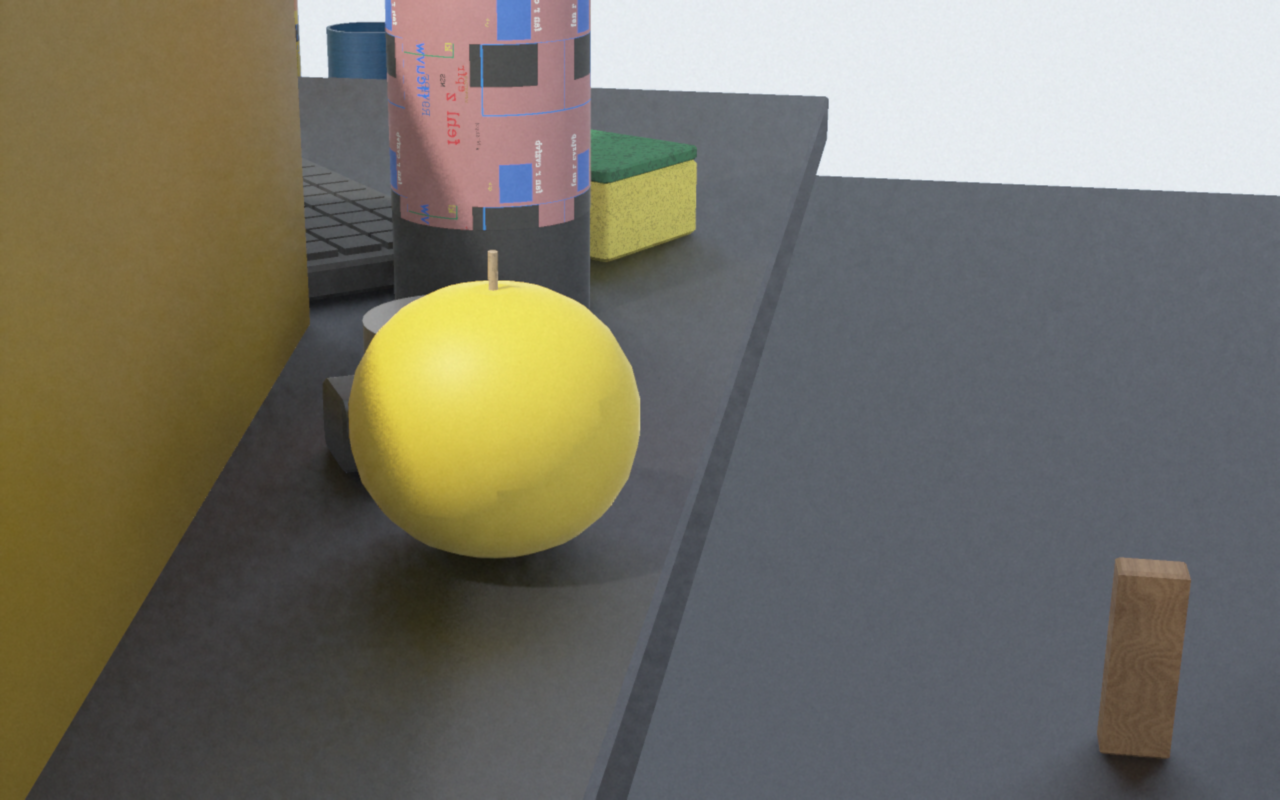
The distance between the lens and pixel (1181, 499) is 2.8 m.
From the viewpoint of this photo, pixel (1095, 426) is 3.1 m away.
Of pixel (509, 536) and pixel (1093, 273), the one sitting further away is pixel (1093, 273).
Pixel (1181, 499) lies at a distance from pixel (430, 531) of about 2.5 m.
